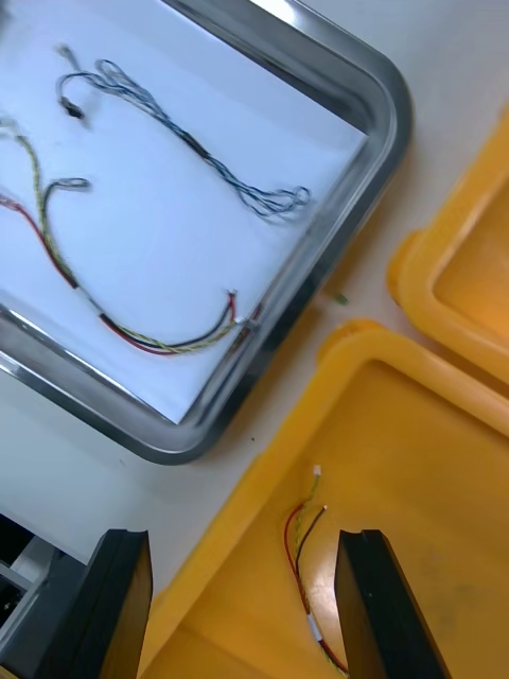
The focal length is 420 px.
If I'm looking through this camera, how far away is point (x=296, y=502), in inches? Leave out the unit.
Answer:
11.4
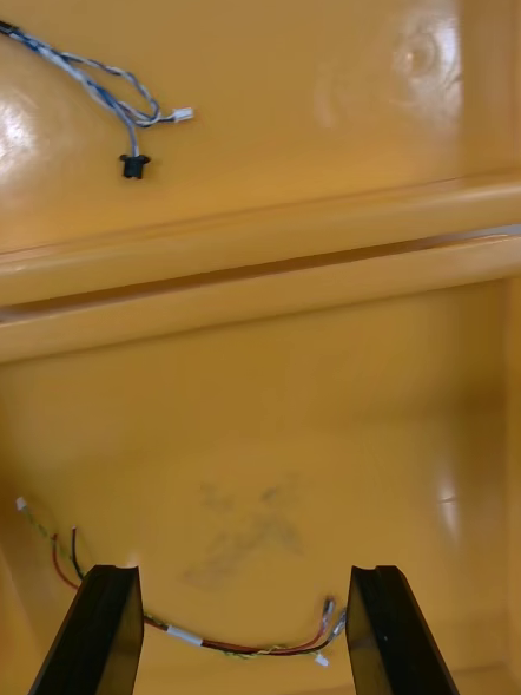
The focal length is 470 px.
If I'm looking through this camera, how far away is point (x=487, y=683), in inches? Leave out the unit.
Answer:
11.9
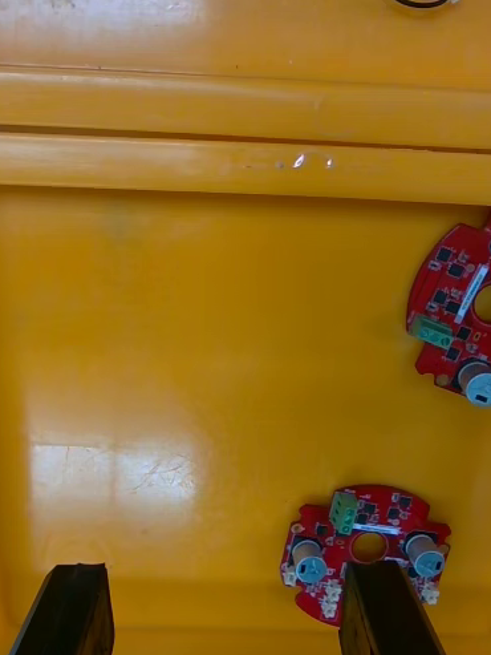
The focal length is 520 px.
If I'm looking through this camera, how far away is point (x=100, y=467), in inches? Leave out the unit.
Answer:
10.7
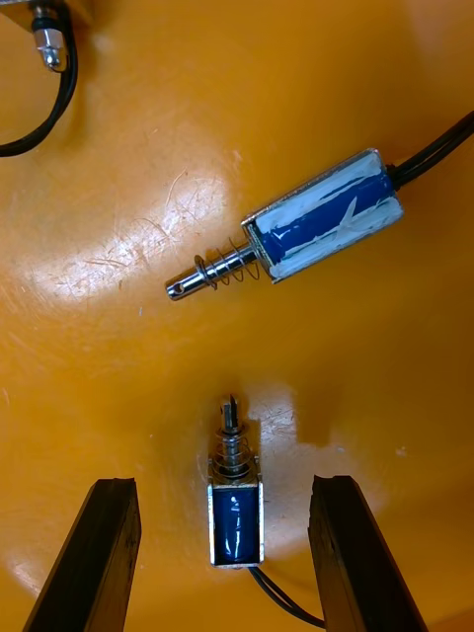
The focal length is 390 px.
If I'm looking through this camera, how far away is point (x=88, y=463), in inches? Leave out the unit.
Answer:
4.8
